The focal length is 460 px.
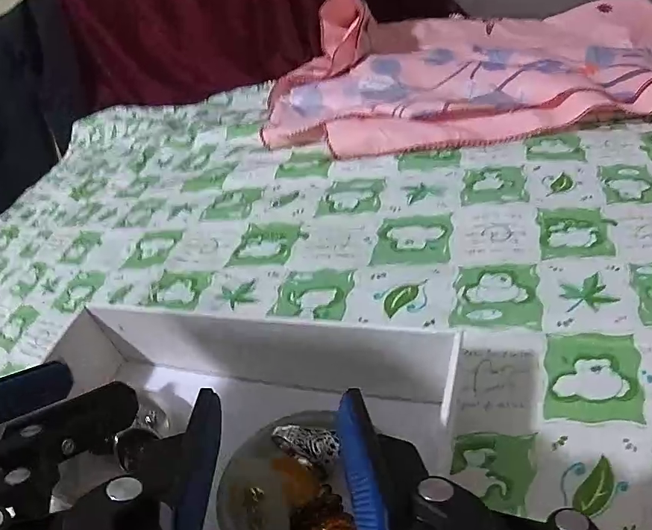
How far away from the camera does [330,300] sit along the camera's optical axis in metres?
0.236

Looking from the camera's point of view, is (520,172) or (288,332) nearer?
(288,332)

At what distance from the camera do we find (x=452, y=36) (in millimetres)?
533

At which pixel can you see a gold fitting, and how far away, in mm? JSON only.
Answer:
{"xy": [254, 499], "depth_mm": 140}

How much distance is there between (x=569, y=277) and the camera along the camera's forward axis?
0.204 meters

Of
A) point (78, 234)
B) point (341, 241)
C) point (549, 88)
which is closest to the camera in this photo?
point (341, 241)

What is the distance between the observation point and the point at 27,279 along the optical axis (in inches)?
13.72

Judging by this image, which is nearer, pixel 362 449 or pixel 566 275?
pixel 362 449

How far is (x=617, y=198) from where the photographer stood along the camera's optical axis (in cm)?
23.7

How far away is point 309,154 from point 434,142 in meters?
0.102

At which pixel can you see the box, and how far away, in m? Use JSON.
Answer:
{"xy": [282, 358], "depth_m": 0.184}

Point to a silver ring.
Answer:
(307, 443)

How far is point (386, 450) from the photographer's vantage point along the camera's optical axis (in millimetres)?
91

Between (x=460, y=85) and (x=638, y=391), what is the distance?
0.300 m

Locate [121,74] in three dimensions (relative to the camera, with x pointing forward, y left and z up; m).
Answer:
(0.605, 0.302, 0.296)

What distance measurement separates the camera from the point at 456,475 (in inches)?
5.84

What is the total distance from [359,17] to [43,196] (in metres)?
0.448

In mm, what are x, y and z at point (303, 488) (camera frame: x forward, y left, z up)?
(138, 6, -73)

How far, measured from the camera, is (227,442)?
0.182 m

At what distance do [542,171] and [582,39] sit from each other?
333 millimetres
